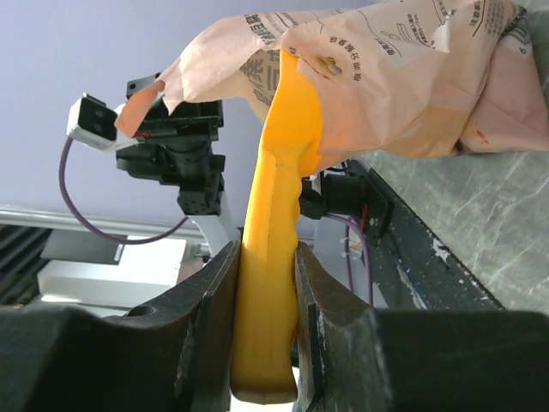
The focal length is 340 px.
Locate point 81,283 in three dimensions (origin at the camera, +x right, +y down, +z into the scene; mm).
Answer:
(-1690, 673, 2837)

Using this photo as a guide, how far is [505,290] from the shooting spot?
0.242m

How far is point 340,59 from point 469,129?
4.53 inches

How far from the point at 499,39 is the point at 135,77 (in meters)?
0.681

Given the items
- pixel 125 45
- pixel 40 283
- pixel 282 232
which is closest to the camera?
pixel 282 232

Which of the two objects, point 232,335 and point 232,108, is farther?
point 232,108

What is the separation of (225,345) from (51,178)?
0.859 meters

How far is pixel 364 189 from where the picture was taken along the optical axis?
20.26 inches

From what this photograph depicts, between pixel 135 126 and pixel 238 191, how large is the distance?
47.9cm

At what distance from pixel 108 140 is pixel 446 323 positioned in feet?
1.310

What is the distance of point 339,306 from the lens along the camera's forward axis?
0.251ft

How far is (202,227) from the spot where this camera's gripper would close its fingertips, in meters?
0.430

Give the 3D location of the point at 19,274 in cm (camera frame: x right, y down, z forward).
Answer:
(-193.2, 51.5, 246.1)

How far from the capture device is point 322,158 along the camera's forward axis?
189 millimetres

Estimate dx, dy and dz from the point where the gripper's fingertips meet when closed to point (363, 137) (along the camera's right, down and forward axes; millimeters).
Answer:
(55, -58, 53)

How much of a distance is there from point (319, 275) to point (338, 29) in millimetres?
179

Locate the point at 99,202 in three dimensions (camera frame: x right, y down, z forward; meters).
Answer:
(-0.421, -0.005, 0.780)

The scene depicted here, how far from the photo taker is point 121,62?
0.695 meters

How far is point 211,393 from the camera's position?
0.079 m

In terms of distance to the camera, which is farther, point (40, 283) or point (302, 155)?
point (40, 283)

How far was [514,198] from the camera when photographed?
0.795 ft

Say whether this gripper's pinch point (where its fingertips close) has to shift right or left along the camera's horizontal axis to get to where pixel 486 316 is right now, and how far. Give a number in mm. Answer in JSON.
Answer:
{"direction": "right", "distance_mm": 26}

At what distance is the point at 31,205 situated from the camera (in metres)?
0.795

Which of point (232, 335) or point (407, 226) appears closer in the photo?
point (232, 335)

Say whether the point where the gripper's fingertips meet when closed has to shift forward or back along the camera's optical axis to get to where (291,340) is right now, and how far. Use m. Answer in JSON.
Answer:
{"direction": "back", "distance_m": 0.039}

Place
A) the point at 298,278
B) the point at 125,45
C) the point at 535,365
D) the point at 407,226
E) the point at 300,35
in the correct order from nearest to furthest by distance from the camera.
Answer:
the point at 535,365, the point at 298,278, the point at 300,35, the point at 407,226, the point at 125,45

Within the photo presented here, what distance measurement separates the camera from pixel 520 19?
23.0cm
